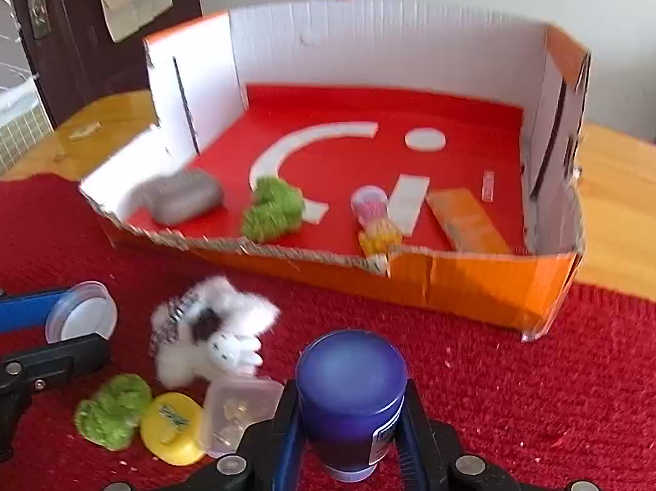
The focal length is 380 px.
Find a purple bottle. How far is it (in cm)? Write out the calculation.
Location: (351, 378)
Edge pixels: (300, 413), (403, 398)
Size in pixels = √((403 - 300)² + (413 - 398)²) = 104 px
Real size ≈ 2.7 cm
Depth = focal length · real size / size in pixels = 380 · 2.7 / 104 = 9.9 cm
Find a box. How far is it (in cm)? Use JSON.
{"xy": [331, 97], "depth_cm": 32.0}
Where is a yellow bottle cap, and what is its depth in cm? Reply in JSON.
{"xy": [168, 429], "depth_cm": 13.7}
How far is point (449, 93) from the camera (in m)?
0.287
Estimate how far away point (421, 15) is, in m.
0.243
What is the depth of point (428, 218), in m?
0.231
